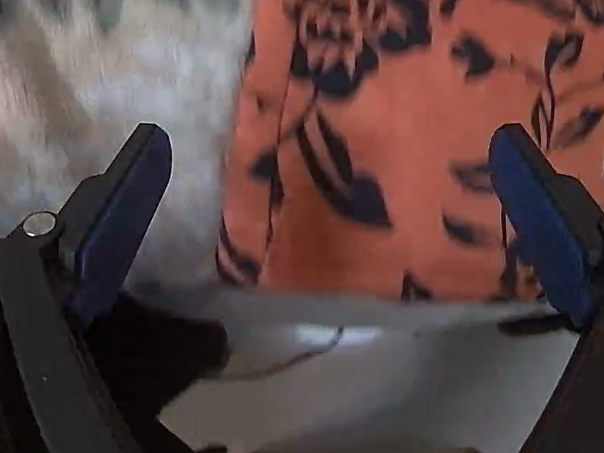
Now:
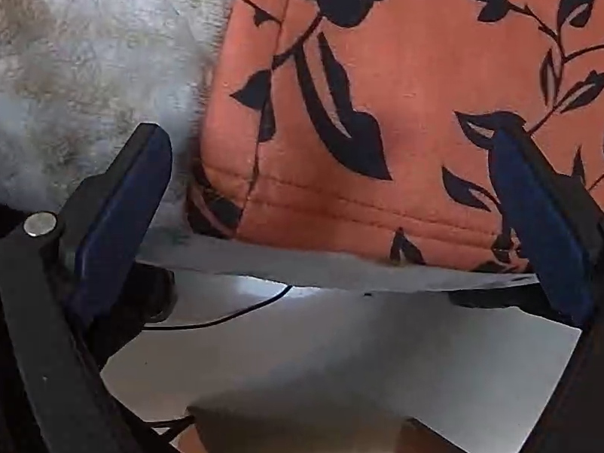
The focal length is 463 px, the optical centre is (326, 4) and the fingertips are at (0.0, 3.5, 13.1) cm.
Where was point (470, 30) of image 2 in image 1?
[458, 88]
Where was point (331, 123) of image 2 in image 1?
[335, 186]
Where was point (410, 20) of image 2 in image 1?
[399, 88]
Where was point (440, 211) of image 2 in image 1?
[443, 252]
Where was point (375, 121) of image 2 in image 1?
[374, 180]
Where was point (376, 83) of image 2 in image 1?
[372, 147]
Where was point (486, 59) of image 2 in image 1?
[477, 112]
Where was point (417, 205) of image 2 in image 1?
[421, 248]
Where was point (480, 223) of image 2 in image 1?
[483, 259]
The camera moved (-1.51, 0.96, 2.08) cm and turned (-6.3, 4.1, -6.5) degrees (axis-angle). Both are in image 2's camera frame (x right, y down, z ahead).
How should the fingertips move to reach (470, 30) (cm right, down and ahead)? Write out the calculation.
Match in image 1: (458, 88)
Lens distortion: small
Corrected for the turn = (458, 88) rotated by (6.3, -4.1, 6.5) degrees = (414, 47)
Parallax in x = 414 − 470 = -56 px
Pixels from centre = 414 − 326 = 88 px
Depth = (focal length × move right − pixels from centre × move ahead) / parallax = (463 × (-1.51) − 88 × 2.08) / (-56) = (-699.13 − 183.04) / (-56) = -882.17 / (-56) = 15.8 cm
Right of the camera ≈ 5.1 cm
Down from the camera ≈ 0.9 cm
From the fingertips = (right, down, depth) − fingertips = (5.1, 0.9, 15.8) − (0.0, 3.5, 13.1) = (5.1, -2.6, 2.7) cm
Between the fingers? no
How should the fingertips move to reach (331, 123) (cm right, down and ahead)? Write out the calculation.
Match in image 1: (335, 186)
Lens distortion: small
Corrected for the turn = (335, 186) rotated by (6.3, -4.1, 6.5) degrees = (285, 128)
Parallax in x = 285 − 331 = -46 px
Pixels from centre = 285 − 326 = -41 px
Depth = (focal length × move right − pixels from centre × move ahead) / parallax = (463 × (-1.51) − (-41) × 2.08) / (-46) = (-699.13 − (-85.28)) / (-46) = -613.85 / (-46) = 13.3 cm
Right of the camera = (x − centre x) × depth / focal length = (331 − 326) × 13.3 / 463 = 0.1 cm
Down from the camera = (y − centre y) × depth / focal length = (123 − 4) × 13.3 / 463 = 3.4 cm
From the fingertips = (right, down, depth) − fingertips = (0.1, 3.4, 13.3) − (0.0, 3.5, 13.1) = (0.1, -0.1, 0.2) cm
Between the fingers? yes
